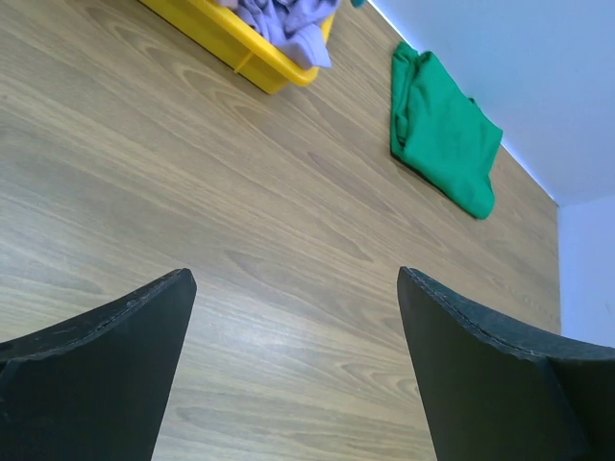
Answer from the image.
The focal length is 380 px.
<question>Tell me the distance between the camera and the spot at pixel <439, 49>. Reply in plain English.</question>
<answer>The estimated depth of the spot at pixel <439, 49> from the camera is 616 mm.</answer>
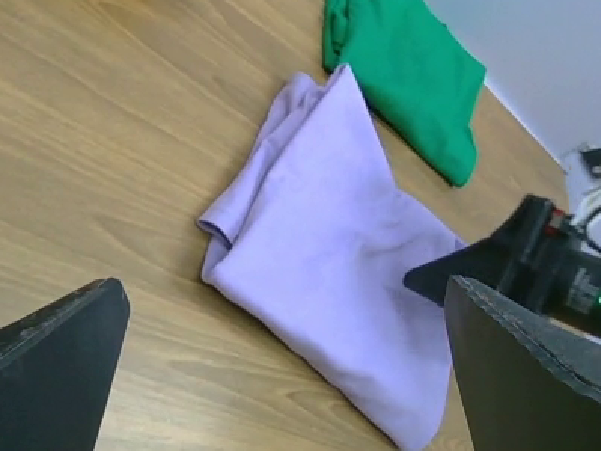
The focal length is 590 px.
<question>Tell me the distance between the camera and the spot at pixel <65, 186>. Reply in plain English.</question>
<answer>The estimated depth of the spot at pixel <65, 186> from the camera is 333 mm.</answer>
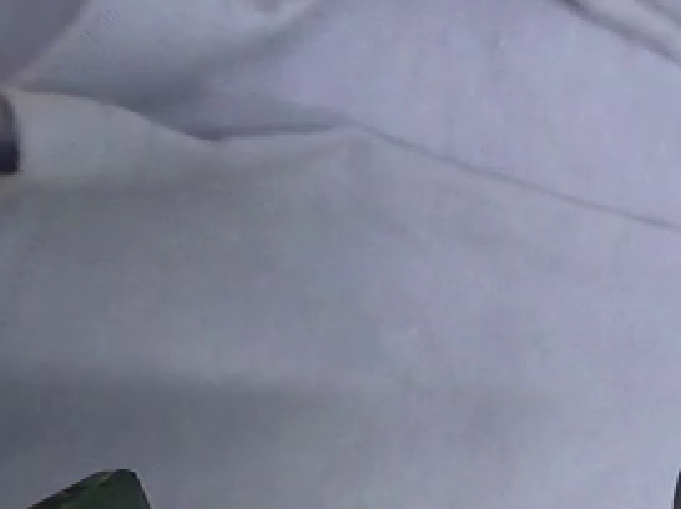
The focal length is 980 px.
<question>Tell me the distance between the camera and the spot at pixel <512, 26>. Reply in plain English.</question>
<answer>The estimated depth of the spot at pixel <512, 26> from the camera is 204 mm.</answer>
